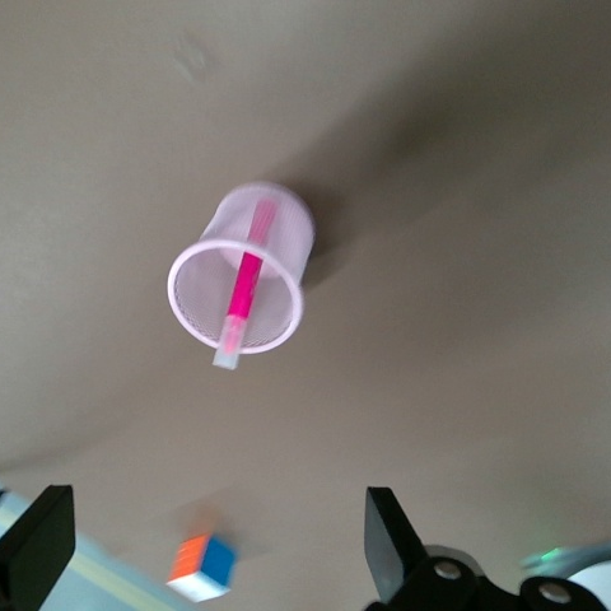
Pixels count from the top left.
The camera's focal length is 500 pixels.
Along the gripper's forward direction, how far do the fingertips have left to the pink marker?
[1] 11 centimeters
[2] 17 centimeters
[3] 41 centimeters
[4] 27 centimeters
2
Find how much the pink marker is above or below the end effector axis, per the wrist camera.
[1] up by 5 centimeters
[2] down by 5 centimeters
1
